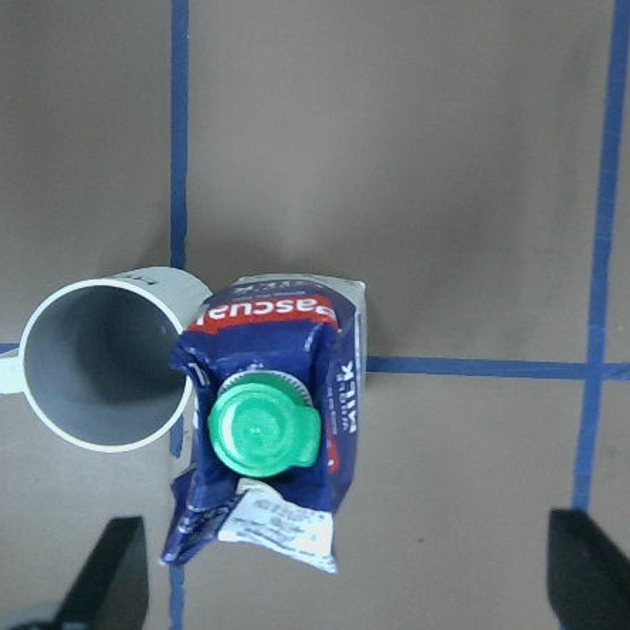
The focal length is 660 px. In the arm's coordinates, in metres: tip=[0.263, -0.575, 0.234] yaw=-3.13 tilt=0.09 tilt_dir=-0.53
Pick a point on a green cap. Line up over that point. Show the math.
Green cap: at (264, 417)
Spot straight below the gripper: (345, 469)
Offset right in the picture ≈ -0.023 m
Offset up in the picture ≈ 0.018 m
Picture right, in the arm's axes = (cos(yaw), sin(yaw)) = (cos(-3.13), sin(-3.13)) = (-1.000, -0.012)
Picture up, in the arm's axes = (-sin(yaw), cos(yaw)) = (0.012, -1.000)
Move = offset right * picture right + offset up * picture up = -0.023 * (-1.000, -0.012) + 0.018 * (0.012, -1.000) = (0.023, -0.018) m
New position = tip + move = (0.263, -0.575) + (0.023, -0.018) = (0.286, -0.593) m
Length of the move = sqrt(0.023^2 + (-0.018)^2) = 0.029 m
Already lined up (within 0.02 m)? 0.029 >= 0.02, so no
